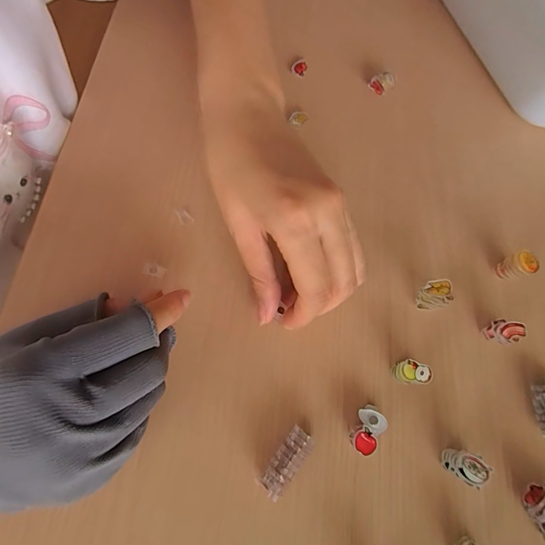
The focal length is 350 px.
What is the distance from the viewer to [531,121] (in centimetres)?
25.9

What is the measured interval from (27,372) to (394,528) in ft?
0.626

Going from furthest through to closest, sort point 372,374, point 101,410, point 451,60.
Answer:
point 451,60 > point 372,374 > point 101,410

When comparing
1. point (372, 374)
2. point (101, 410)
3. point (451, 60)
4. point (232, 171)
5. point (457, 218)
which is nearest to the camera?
point (101, 410)

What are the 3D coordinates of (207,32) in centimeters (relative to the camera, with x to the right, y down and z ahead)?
(-3.7, -13.8, 19.7)

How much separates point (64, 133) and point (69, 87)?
0.109 feet

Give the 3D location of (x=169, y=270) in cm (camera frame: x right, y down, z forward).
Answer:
(-6.7, -0.2, 23.1)

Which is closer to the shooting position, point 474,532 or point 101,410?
point 101,410

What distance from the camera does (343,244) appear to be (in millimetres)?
178

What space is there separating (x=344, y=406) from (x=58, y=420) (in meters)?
0.141

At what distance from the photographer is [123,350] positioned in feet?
0.532

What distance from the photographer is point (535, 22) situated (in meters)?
0.202

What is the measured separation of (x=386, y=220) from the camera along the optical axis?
0.237m

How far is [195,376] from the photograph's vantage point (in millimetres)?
207

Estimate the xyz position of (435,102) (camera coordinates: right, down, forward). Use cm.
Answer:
(12.6, -13.2, 26.6)

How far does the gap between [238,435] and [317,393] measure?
1.96 inches

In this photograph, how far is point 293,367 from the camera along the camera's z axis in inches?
8.41

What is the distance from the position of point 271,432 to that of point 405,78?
278 millimetres

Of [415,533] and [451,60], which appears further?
[451,60]

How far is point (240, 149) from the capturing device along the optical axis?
0.178m

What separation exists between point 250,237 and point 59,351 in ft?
0.335

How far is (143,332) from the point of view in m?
0.166

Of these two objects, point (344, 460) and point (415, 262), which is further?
point (415, 262)
